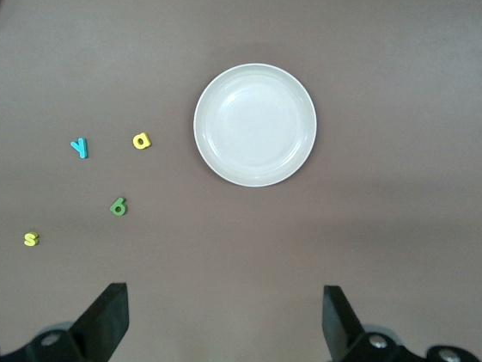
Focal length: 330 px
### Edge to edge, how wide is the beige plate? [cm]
20.0 centimeters.

